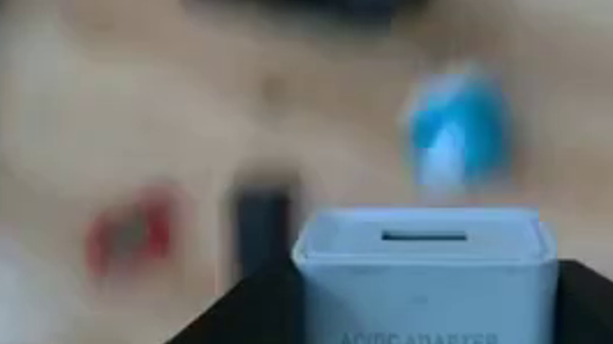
- Is the spot at pixel (x=40, y=215) at less than 0.29 m from the camera?
= No
- How far do you reckon the spot at pixel (x=362, y=310) is from the spot at pixel (x=40, y=215), in m? Number only.
= 0.473
- In this picture, how far from the camera is the spot at pixel (x=362, y=310), in m? Number only.
= 0.093
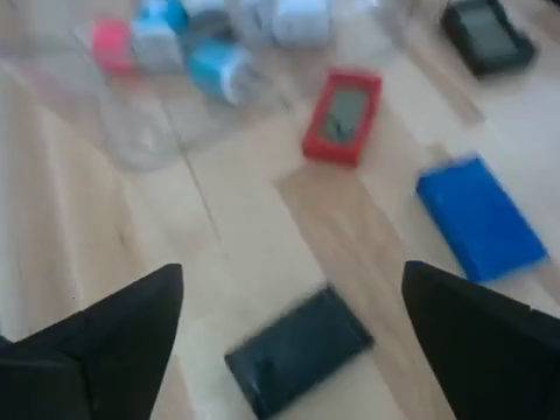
- Is the spot at pixel (x=540, y=156) at less than 0.1 m from the camera?
= No
- How far do you reckon the spot at pixel (x=540, y=156) is from the flat black rectangle at (x=299, y=351), in m? Number only.
= 0.186
- In this picture, how far from the camera is the flat black rectangle at (x=299, y=351), in m? Number only.
= 0.180
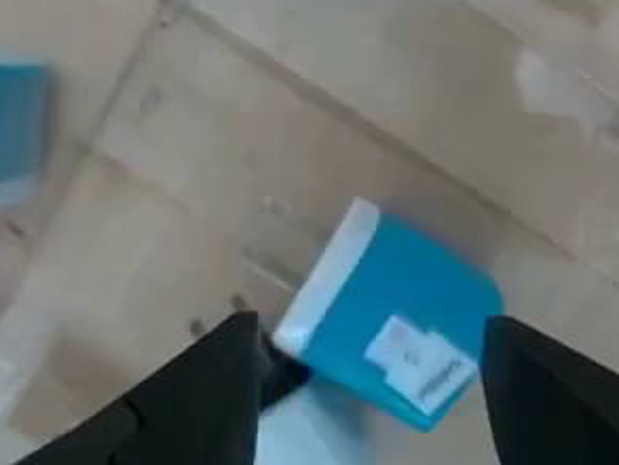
- Is the cyan-and-white cube at (x=387, y=332) at less than 0.3 m from the camera?
= Yes
- How far do you reckon the cyan-and-white cube at (x=387, y=332) is from the spot at pixel (x=478, y=41), in m? Number only.
= 0.068
- In this picture, how far from the camera is the spot at pixel (x=415, y=294), in m? Number only.
= 0.135
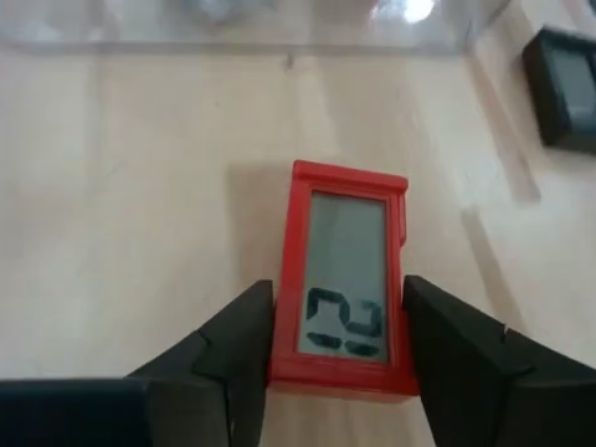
- Is the spot at pixel (x=282, y=62) at less than 0.4 m from the camera?
= Yes
- How far do you reckon the spot at pixel (x=465, y=337) is from the worktop at (x=91, y=248), in m? Number only.
= 0.111
- In this picture, how far from the camera is the worktop at (x=91, y=248), in m? Number only.
= 0.128
